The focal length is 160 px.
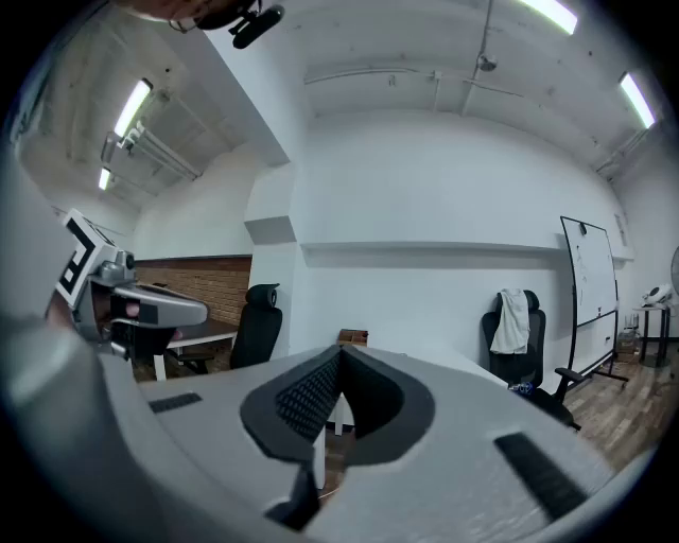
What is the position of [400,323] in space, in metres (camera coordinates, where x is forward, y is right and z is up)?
(1.096, 0.436, -0.410)

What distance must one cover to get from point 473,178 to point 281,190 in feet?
5.128

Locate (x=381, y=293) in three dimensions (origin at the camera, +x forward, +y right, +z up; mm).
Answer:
(1167, 302, -188)

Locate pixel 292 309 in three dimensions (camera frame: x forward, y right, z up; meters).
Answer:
(1.075, -0.340, -0.288)

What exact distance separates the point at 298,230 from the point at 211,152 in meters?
2.327

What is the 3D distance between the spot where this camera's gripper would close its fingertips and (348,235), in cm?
105.4

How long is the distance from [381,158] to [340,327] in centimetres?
143.2

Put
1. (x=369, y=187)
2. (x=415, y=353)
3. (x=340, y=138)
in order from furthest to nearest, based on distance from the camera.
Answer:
(x=340, y=138)
(x=369, y=187)
(x=415, y=353)

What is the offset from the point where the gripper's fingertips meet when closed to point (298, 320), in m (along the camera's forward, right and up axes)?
(1.041, -0.310, -0.343)

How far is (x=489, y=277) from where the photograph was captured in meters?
1.008

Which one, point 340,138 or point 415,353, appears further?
point 340,138

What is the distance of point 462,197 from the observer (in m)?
0.997

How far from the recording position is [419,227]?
1029mm

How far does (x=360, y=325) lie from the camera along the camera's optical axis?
1152 millimetres

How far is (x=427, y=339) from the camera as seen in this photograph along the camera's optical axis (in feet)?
3.396

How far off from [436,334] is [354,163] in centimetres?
151.9

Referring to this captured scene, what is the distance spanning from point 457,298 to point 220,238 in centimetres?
225.9

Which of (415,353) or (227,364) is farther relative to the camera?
(227,364)

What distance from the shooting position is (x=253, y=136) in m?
0.891

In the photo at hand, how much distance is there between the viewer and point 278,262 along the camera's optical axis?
3.817 feet

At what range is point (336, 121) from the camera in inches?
54.93

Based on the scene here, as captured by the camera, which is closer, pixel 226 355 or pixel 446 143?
pixel 446 143

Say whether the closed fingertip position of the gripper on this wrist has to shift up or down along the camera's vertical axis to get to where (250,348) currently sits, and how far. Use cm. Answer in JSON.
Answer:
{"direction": "down", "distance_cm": 45.5}

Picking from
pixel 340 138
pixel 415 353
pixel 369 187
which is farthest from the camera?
pixel 340 138

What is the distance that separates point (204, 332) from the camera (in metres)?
1.038

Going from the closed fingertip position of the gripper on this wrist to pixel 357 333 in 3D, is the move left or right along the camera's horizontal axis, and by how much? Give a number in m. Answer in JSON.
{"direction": "right", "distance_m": 0.120}

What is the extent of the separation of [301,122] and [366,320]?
1.937 meters
